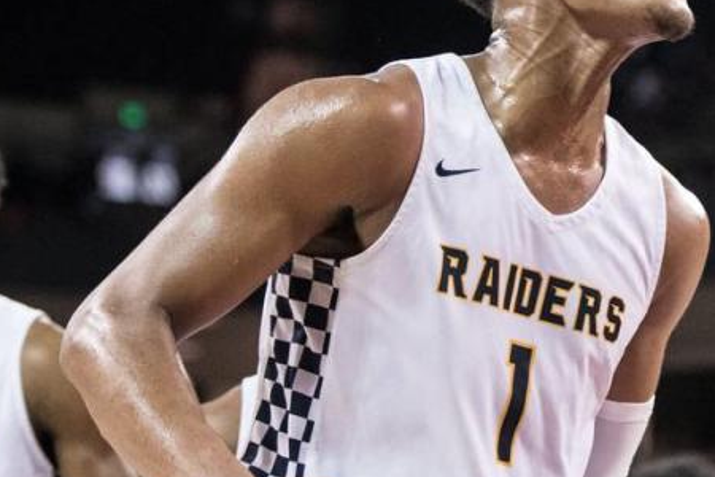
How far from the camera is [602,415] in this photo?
10.8ft

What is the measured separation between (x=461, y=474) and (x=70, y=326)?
0.58 meters

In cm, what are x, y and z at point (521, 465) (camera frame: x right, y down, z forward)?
(24, 33, 287)

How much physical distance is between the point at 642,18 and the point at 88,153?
880 inches

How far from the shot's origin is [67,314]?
80.3 feet

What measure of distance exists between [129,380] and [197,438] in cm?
12

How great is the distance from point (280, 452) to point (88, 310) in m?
0.39

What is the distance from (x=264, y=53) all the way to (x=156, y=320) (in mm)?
24902

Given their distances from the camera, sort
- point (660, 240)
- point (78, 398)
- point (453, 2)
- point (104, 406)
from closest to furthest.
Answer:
point (104, 406) < point (660, 240) < point (78, 398) < point (453, 2)

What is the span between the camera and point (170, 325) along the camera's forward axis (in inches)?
103

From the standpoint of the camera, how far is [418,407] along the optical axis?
277 cm

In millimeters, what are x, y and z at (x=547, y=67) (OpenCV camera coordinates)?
(290, -262, 3054)

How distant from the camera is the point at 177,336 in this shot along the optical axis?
2.62m

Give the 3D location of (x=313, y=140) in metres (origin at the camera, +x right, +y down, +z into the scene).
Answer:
(-0.06, -0.13, 2.71)

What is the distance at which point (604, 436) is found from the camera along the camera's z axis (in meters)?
3.32

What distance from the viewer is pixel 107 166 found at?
977 inches

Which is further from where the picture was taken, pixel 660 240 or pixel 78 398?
pixel 78 398

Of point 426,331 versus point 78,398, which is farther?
point 78,398

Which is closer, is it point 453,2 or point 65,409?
point 65,409

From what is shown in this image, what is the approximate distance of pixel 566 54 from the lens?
3060 mm

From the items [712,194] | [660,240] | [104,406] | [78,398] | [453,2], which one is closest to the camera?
[104,406]

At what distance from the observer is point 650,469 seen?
5782 millimetres

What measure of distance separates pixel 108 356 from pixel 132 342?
0.03m
